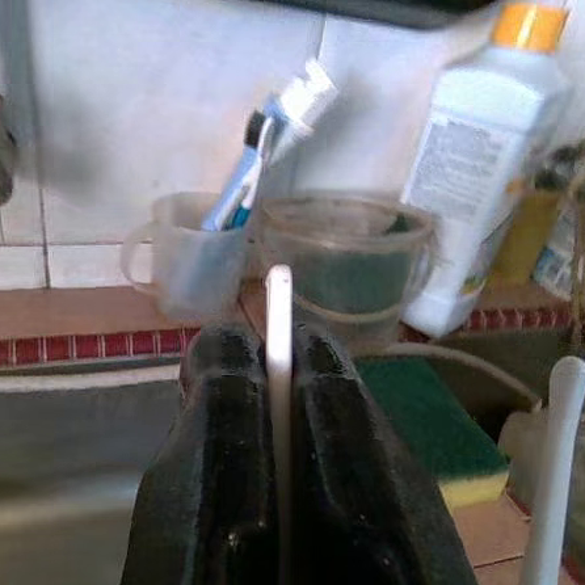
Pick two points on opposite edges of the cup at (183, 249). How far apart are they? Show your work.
Actual size ~ 8.2 cm
Edge pixels: (152, 221), (237, 297)
Size in pixels = sqrt((237 - 152)**2 + (297 - 221)**2) = 114 px
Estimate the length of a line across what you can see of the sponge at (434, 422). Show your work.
Actual size ~ 9.7 cm
Edge pixels: (391, 358), (488, 500)
Size in pixels = sqrt((488 - 391)**2 + (500 - 358)**2) = 172 px
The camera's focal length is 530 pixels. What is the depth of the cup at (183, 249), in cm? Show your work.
Distance from the camera = focal length * actual size / size in pixels = 530 * 8.2 / 114 = 38.1 cm
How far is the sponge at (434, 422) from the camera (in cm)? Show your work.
Distance from the camera = focal length * actual size / size in pixels = 530 * 9.7 / 172 = 29.9 cm
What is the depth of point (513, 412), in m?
0.485
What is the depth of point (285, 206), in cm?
37.6
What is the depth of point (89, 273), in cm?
41.2
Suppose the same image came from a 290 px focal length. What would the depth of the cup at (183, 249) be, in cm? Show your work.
Distance from the camera = focal length * actual size / size in pixels = 290 * 8.2 / 114 = 20.9 cm
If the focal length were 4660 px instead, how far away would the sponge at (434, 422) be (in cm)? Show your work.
Distance from the camera = focal length * actual size / size in pixels = 4660 * 9.7 / 172 = 262.8 cm
